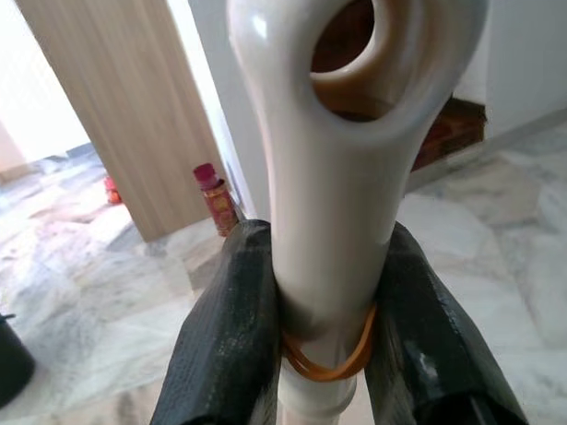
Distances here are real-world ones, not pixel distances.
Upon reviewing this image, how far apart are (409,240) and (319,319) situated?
0.03 metres

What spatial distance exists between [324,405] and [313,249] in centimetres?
5.8

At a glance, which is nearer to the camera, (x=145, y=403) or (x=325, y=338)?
(x=325, y=338)

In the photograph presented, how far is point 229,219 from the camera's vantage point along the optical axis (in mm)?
1506

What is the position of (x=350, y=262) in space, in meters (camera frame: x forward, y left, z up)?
(0.061, -0.011, -0.008)

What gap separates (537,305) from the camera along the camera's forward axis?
94.4cm

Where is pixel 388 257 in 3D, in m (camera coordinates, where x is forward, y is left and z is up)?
(0.073, -0.020, -0.009)

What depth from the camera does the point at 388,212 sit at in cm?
6.0

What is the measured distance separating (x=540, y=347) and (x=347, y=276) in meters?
1.05

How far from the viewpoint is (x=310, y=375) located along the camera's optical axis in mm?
72

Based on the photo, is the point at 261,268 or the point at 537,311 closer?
the point at 261,268

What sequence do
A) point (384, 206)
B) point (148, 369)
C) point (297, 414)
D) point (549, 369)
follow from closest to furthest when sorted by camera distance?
point (384, 206) < point (297, 414) < point (549, 369) < point (148, 369)

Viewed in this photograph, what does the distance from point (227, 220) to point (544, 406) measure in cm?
112.6

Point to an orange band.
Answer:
[327, 373]

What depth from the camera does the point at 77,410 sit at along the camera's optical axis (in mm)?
1011

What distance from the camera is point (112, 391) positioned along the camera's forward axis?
3.396 ft

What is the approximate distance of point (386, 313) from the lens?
6.3 cm

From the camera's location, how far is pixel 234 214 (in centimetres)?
151.7
